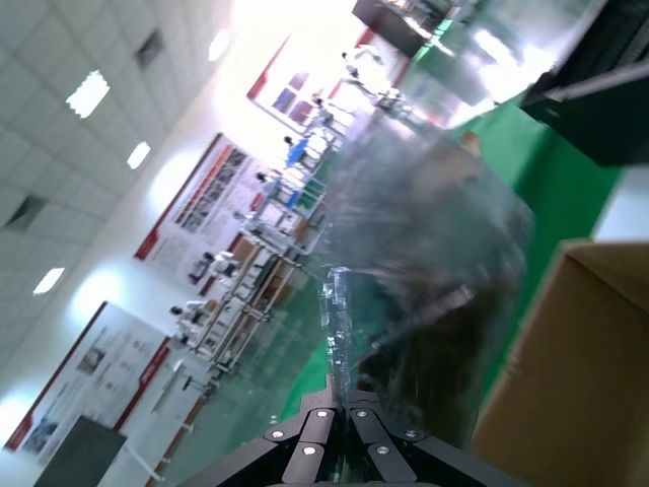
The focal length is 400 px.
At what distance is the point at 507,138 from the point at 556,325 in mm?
784

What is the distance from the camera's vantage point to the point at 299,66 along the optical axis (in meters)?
8.29

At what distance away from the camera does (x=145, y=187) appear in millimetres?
7878

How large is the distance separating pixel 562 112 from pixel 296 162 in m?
7.04

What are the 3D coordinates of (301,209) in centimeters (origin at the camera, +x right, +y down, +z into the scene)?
(-37.2, -59.5, 736.3)

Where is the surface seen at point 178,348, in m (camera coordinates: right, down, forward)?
(-2.680, 2.001, 7.441)

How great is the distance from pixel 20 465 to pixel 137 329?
9.763ft

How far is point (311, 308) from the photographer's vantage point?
5.03m

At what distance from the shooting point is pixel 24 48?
3669 millimetres

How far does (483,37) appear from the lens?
5107mm

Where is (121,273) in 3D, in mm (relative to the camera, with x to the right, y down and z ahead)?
(-3879, 611, 7653)

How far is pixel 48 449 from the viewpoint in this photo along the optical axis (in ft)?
23.65

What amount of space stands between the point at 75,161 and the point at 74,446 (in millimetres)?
4331

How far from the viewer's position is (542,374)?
320 mm

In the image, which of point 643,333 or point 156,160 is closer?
point 643,333

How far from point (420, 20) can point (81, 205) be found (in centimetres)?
690.7

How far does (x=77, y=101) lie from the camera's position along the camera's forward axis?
189.41 inches

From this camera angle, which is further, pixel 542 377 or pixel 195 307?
pixel 195 307

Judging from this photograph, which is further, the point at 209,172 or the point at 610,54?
the point at 209,172

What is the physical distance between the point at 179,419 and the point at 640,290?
7972 mm

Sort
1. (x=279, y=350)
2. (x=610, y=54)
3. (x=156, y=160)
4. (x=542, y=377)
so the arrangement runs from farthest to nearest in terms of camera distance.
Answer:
(x=156, y=160) > (x=279, y=350) > (x=610, y=54) > (x=542, y=377)

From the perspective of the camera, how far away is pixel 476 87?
4212mm

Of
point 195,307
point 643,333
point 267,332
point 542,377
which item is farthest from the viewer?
point 195,307
